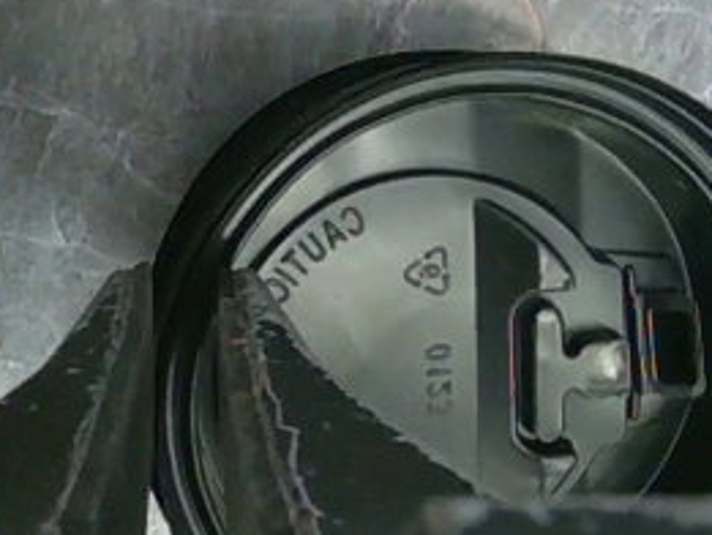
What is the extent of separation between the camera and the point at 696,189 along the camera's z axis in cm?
17.9

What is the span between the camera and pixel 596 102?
17.3 centimetres

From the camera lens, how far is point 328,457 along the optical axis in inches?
3.47

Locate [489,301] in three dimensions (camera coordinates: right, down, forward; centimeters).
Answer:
(1.9, 0.5, 17.7)

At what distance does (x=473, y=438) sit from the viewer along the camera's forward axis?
0.176m

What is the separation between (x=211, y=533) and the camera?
0.533 feet

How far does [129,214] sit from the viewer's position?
19.4 centimetres

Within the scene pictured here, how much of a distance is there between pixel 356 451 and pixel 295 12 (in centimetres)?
11.4

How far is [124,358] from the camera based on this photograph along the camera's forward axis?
11.0 cm

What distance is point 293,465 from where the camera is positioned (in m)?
0.086

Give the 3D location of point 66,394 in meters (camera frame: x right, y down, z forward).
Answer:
(-0.025, 0.011, 0.099)

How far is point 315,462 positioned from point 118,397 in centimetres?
2.2

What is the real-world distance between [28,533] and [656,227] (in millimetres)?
133

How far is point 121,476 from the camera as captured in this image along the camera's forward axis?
0.097m

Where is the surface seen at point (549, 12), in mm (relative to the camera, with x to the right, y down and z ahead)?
(31, -42, 196)
